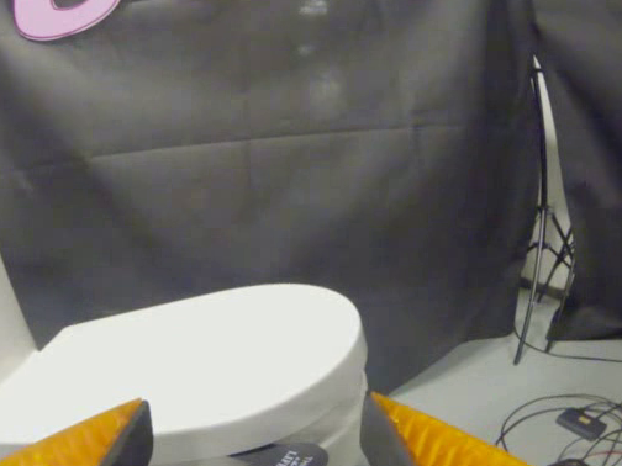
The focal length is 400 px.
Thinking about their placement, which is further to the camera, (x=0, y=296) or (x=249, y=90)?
(x=249, y=90)

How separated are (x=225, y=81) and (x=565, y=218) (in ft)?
3.463

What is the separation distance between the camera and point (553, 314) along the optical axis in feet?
3.893

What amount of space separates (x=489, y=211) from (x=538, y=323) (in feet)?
1.934

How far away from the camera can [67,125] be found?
665 millimetres

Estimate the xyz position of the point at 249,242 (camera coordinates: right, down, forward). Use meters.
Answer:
(-0.118, 0.020, 0.778)

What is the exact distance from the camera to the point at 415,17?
0.783m

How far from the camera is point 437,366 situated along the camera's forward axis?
44.37 inches

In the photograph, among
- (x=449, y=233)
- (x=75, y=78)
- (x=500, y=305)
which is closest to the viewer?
(x=75, y=78)

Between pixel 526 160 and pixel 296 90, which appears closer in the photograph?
pixel 296 90

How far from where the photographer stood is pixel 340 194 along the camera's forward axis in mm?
793

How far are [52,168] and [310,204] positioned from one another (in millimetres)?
526

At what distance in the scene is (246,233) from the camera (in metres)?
0.776

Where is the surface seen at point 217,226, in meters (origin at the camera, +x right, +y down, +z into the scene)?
(-0.178, -0.016, 0.764)

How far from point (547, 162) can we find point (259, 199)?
870mm

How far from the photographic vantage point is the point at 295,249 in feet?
2.603

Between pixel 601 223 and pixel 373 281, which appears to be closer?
pixel 373 281

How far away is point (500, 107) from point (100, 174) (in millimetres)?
902

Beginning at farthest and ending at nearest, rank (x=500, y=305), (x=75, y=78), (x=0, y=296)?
(x=500, y=305)
(x=75, y=78)
(x=0, y=296)

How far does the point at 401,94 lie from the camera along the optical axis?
795 millimetres

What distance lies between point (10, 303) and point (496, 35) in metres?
1.200

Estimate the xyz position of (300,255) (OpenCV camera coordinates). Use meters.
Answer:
(-0.020, 0.052, 0.801)

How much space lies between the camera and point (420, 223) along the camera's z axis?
0.853 meters
